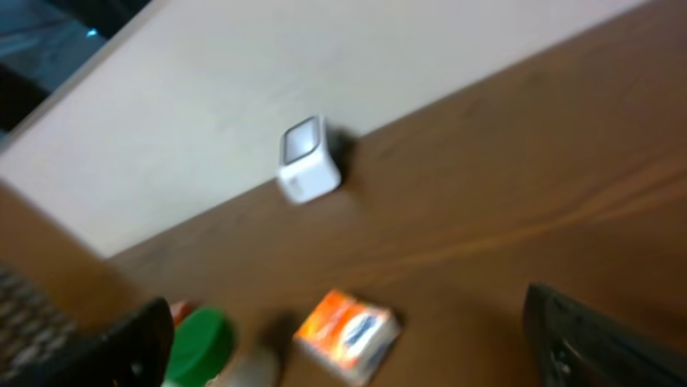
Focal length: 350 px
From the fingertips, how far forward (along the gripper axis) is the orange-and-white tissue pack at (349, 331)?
12.7 centimeters.
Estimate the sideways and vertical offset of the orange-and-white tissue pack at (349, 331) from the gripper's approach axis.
Right 0.6 centimeters and down 13.8 centimeters.
